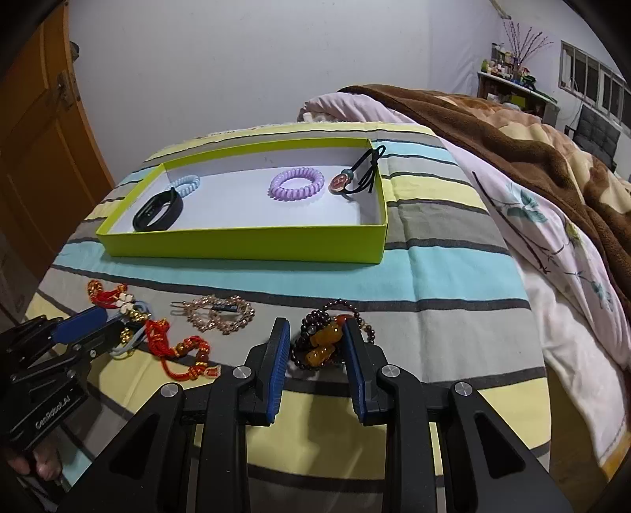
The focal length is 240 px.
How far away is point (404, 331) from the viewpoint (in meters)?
0.129

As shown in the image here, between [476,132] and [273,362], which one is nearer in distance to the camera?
[273,362]

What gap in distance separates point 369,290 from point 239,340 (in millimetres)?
86

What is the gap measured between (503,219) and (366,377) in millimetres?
367

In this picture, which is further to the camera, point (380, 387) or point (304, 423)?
point (304, 423)

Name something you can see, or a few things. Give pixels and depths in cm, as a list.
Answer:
- striped bedspread (454, 284): 14.3 cm

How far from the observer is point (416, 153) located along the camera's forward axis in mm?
268

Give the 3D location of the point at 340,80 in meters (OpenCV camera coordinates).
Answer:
(0.159, -1.085, 1.120)

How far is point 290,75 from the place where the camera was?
101.6 centimetres

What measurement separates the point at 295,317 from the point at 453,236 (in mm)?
136

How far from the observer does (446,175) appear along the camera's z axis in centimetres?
23.1

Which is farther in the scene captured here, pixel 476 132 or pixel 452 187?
pixel 476 132

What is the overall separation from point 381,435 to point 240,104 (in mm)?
1398

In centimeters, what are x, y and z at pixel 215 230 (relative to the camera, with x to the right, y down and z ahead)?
(-6.6, -2.3, 15.2)

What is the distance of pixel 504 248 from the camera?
159 millimetres

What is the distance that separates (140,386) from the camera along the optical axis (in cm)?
11.3

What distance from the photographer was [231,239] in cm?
15.8

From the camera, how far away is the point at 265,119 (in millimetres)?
1162
